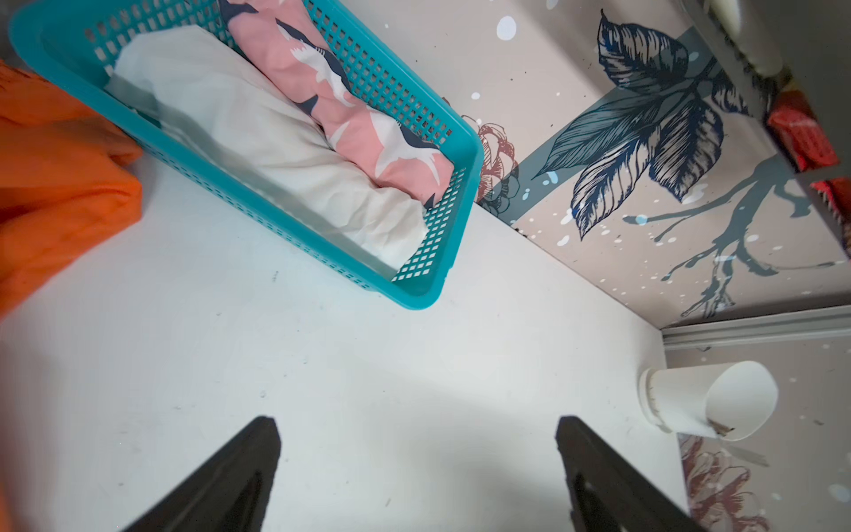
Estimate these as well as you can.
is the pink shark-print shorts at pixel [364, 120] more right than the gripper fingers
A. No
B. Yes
A
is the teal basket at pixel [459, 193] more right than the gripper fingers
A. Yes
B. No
A
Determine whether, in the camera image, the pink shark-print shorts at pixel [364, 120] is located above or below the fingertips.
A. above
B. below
A
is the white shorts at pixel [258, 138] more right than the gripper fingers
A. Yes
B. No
B
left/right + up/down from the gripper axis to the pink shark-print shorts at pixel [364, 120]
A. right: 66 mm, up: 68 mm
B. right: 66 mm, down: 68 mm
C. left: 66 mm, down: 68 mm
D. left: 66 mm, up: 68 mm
D
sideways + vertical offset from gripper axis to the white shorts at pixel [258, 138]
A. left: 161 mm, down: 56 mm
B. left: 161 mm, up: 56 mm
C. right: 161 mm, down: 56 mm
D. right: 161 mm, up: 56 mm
B
